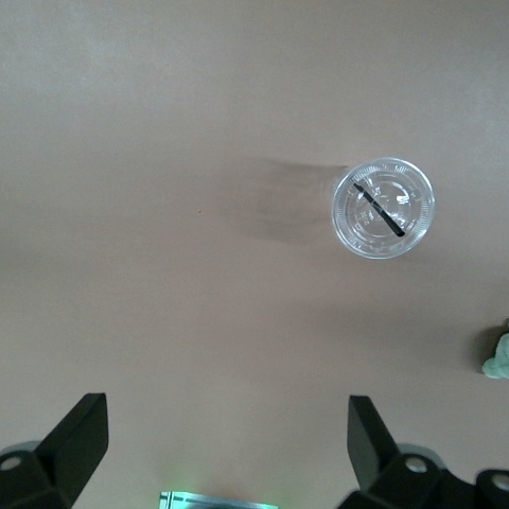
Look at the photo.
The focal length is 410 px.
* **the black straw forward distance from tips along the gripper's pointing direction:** 217 millimetres
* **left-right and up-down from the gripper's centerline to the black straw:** 127 millimetres to the right, 71 millimetres up
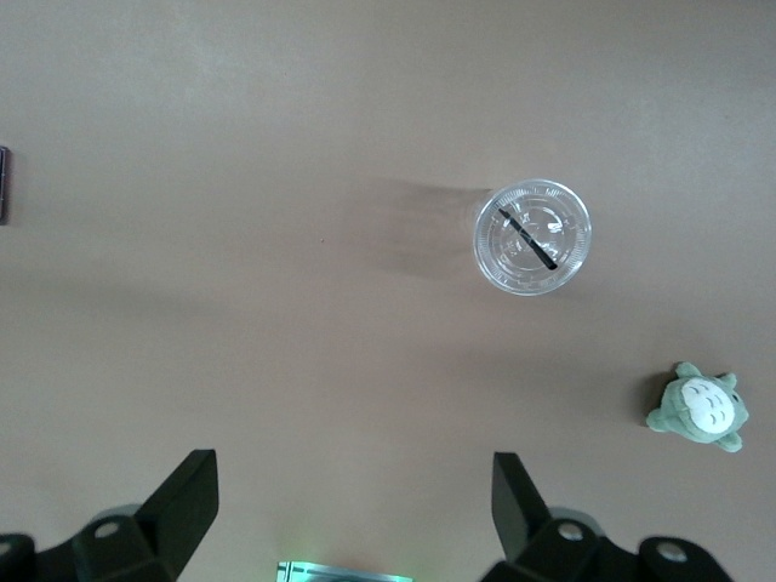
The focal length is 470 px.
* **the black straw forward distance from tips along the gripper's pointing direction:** 223 millimetres
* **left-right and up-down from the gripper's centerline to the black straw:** 126 millimetres to the right, 74 millimetres up
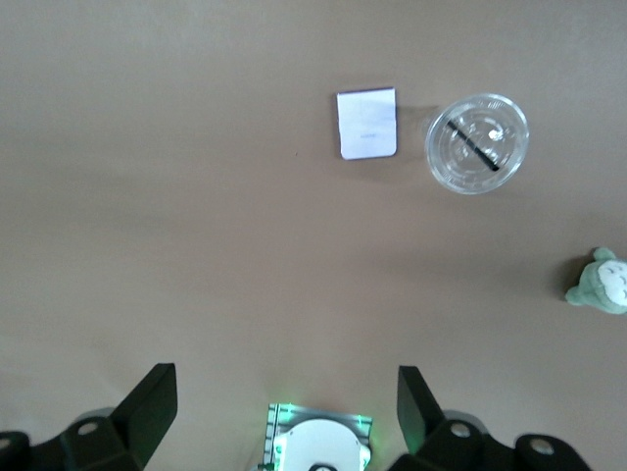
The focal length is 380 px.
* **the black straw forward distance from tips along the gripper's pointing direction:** 224 millimetres
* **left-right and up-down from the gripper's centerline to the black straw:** 146 millimetres to the right, 144 millimetres up
